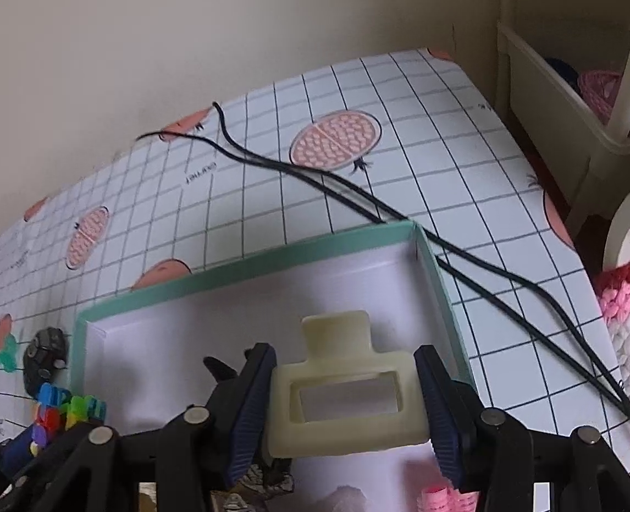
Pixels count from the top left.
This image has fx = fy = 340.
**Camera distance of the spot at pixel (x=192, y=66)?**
about 315 mm

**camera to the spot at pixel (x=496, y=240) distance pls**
about 168 mm

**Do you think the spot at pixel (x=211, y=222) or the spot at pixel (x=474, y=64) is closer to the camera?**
the spot at pixel (x=211, y=222)

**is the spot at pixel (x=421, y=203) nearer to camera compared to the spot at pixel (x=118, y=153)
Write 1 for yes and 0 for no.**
1

